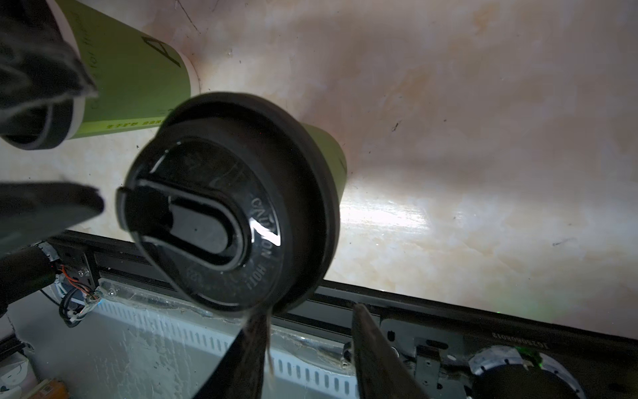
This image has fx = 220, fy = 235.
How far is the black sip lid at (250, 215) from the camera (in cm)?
7.7
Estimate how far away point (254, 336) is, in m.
0.076
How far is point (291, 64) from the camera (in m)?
0.176
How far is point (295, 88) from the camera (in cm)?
18.0
